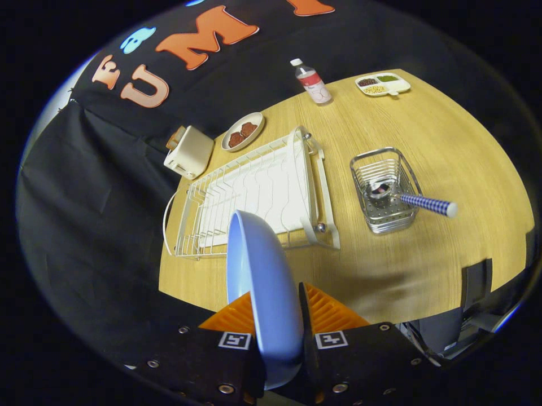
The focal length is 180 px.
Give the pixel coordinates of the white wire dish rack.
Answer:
(254,194)

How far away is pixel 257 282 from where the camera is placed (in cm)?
8.7

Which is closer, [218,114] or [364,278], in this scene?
[364,278]

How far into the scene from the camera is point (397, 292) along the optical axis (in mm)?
190

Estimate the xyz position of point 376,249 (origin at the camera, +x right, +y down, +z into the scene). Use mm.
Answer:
(160, 81, 241)

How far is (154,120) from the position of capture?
2.410 ft

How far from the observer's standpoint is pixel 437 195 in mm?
206

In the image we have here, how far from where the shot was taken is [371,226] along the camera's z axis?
23.7 cm

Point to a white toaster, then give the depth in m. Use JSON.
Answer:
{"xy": [190, 151], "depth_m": 0.615}

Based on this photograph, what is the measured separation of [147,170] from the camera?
2.986 feet

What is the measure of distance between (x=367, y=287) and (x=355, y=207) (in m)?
0.153

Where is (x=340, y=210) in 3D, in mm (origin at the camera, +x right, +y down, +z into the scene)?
(120, 15, 304)

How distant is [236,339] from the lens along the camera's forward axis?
0.199ft

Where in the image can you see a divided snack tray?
(383, 84)

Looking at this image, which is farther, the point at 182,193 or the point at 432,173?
the point at 182,193

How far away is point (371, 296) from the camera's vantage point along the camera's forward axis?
0.212 m

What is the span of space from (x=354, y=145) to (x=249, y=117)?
45.0 centimetres

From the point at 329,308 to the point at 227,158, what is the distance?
607mm

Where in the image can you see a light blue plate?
[263, 282]

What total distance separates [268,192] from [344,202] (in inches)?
6.97

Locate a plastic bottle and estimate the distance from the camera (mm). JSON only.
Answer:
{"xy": [313, 81], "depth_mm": 369}

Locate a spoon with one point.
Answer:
(412, 201)

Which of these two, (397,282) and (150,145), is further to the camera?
(150,145)
